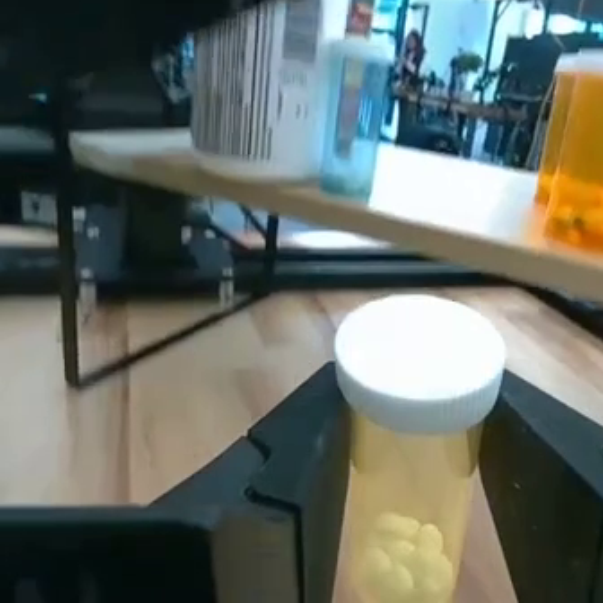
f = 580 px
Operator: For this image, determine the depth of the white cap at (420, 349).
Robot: Around 9.1 cm.
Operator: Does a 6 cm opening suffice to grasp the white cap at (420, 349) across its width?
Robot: Yes
